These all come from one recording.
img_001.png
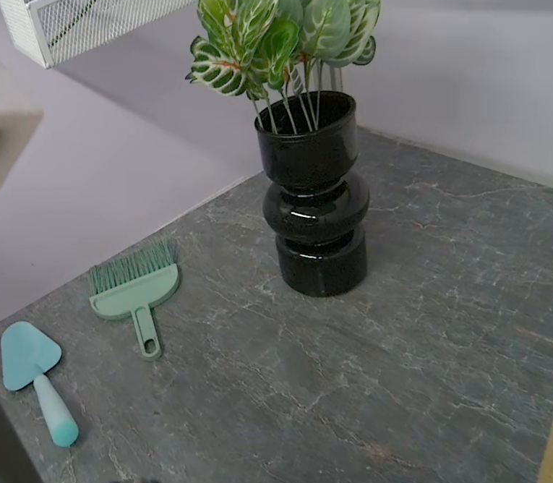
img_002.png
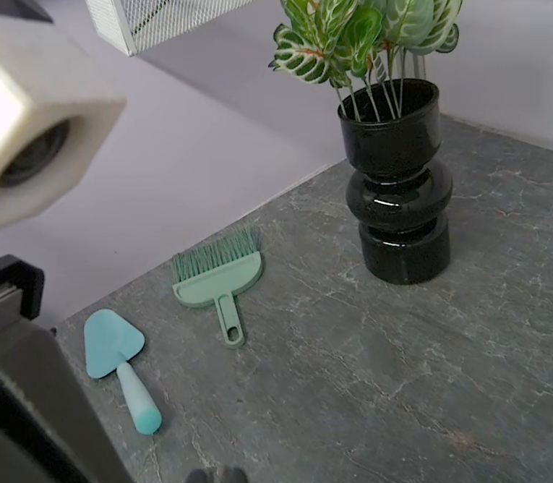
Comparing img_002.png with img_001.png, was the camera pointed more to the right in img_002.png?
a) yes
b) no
b
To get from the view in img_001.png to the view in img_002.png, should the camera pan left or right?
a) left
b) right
a
